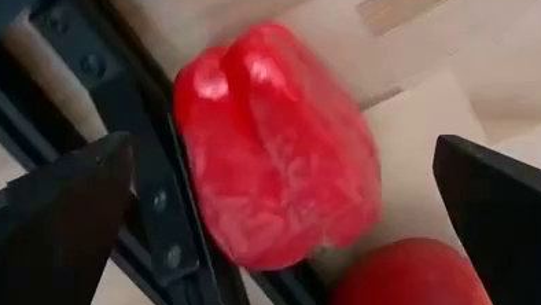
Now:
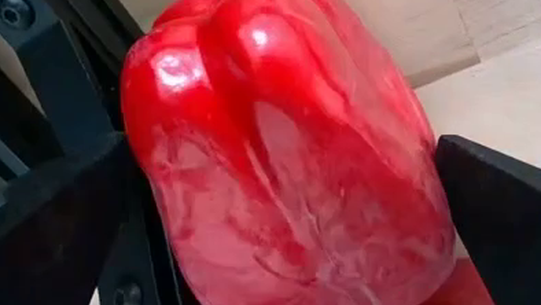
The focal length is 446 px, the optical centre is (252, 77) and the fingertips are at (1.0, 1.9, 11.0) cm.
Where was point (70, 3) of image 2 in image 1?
[128, 59]
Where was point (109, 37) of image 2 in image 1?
[150, 81]
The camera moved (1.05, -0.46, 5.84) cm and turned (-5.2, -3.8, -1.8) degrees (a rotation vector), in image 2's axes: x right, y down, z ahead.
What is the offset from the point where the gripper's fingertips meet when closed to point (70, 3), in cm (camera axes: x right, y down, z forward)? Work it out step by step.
In image 1: (128, 59)
Lens distortion: small
Corrected for the turn = (128, 59) rotated by (5.2, 3.8, 1.8) degrees = (160, 15)
Shift in x = 160 - 70 = 90 px
Pixels from centre = 160 - 252 = -92 px
Depth = (focal length × move right - pixels from centre × move ahead) / shift = (446 × 1.05 - (-92) × 5.84) / 90 = (468.3 - (-537.28)) / 90 = 1005.58 / 90 = 11.2 cm
Right of the camera = (x - centre x) × depth / focal length = (70 - 252) × 11.2 / 446 = -4.6 cm
Down from the camera = (y - centre y) × depth / focal length = (3 - 77) × 11.2 / 446 = -1.9 cm
From the fingertips = (right, down, depth) - fingertips = (-4.6, -1.9, 11.2) - (1.0, 1.9, 11.0) = (-5.6, -3.8, 0.2) cm
If I closed now, would that point be between the fingertips? no
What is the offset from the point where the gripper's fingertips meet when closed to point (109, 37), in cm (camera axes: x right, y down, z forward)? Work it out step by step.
In image 1: (150, 81)
Lens distortion: small
Corrected for the turn = (150, 81) rotated by (5.2, 3.8, 1.8) degrees = (181, 38)
Shift in x = 181 - 109 = 72 px
Pixels from centre = 181 - 252 = -71 px
Depth = (focal length × move right - pixels from centre × move ahead) / shift = (446 × 1.05 - (-71) × 5.84) / 72 = (468.3 - (-414.64)) / 72 = 882.94 / 72 = 12.3 cm
Right of the camera = (x - centre x) × depth / focal length = (109 - 252) × 12.3 / 446 = -3.9 cm
Down from the camera = (y - centre y) × depth / focal length = (37 - 77) × 12.3 / 446 = -1.1 cm
From the fingertips = (right, down, depth) - fingertips = (-3.9, -1.1, 12.3) - (1.0, 1.9, 11.0) = (-4.9, -3.0, 1.3) cm
If I closed now, would that point be between the fingertips? no
